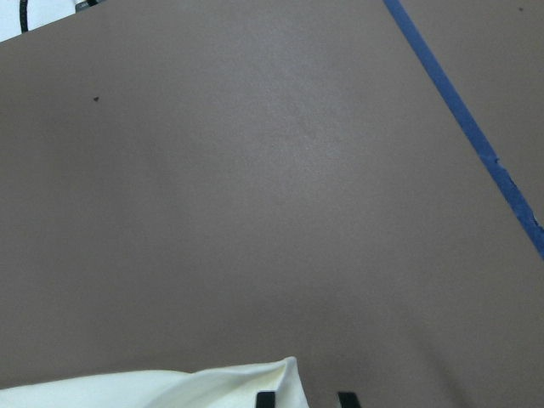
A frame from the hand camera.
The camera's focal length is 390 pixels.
The distance from the camera to pixel 206,371 comes out to 20.7 centimetres.
Measured from the camera, the closer of pixel 409,133 and pixel 130,385 is pixel 130,385.
Going straight from pixel 426,123 to pixel 206,371 covers 19.6 centimetres.
A string stretched from pixel 130,385 to pixel 409,133 would measure 22.0 centimetres.
Comparing pixel 426,123 with pixel 104,393, the nearer to the camera is pixel 104,393.
Pixel 516,302 has a depth from the camera of 21.3 centimetres.
In camera coordinates, pixel 236,99 has a depth of 26.5 centimetres.
